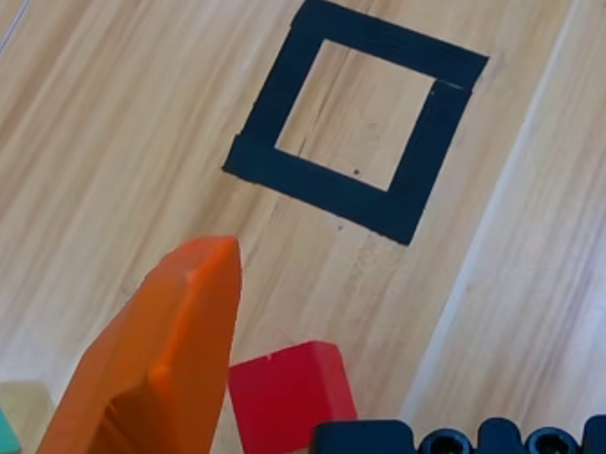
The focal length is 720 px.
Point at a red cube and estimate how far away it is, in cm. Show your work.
Pixel: (293, 389)
Opposite edges: (235, 415), (348, 383)
Apparent size = √((348 − 235)² + (415 − 383)²) = 117 px
Physical size ≈ 4.9 cm
Distance from the camera = focal length × physical size / apparent size = 720 × 4.9 / 117 = 30.2 cm
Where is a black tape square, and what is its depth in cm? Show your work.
Pixel: (391, 214)
Opposite edges: (315, 206), (392, 24)
Apparent size = √((392 − 315)² + (206 − 24)²) = 198 px
Physical size ≈ 10.0 cm
Distance from the camera = focal length × physical size / apparent size = 720 × 10.0 / 198 = 36.4 cm
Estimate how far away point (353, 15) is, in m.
0.366
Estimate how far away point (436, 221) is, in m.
0.335
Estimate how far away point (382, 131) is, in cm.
34.9
